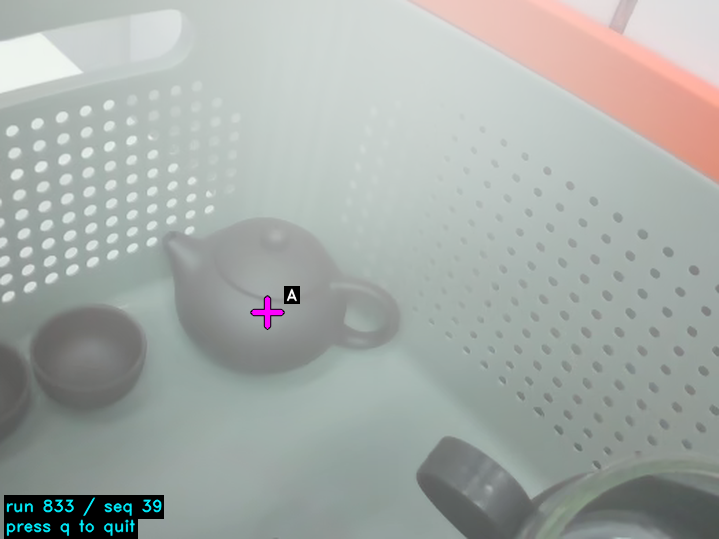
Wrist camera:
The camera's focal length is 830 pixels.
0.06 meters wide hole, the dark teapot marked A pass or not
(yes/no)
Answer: no
